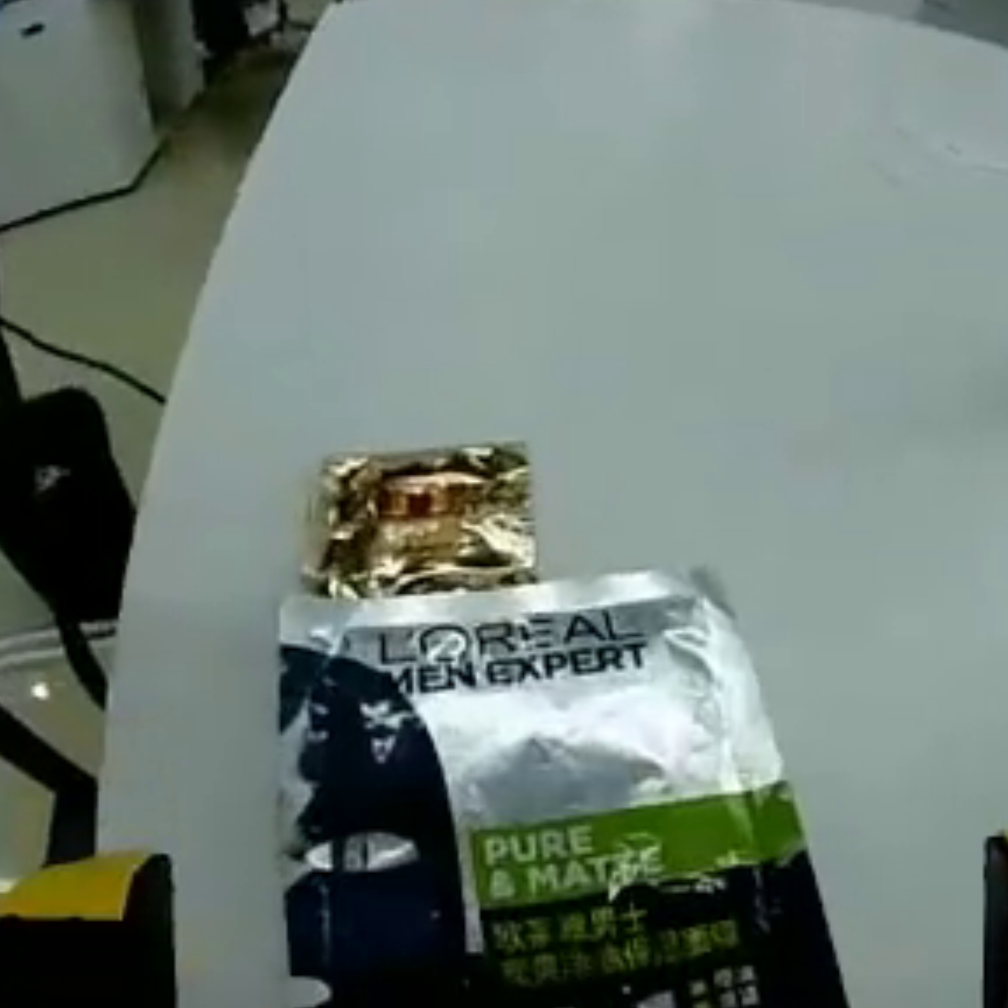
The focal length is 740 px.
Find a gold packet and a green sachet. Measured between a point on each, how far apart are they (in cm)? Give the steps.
Gold packet: pixel (425, 516), depth ~ 20.6 cm
Green sachet: pixel (572, 894), depth ~ 14.1 cm
Gap across the image ~ 8.9 cm
Depth gap = 20.6 - 14.1 = 6.5 cm
Straight-line distance = sqrt(gap across the image**2 + depth gap**2) = sqrt(8.9**2 + 6.5**2) = 11.0 cm
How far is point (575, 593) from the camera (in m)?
0.191
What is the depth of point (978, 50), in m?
0.800
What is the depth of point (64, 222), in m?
1.942
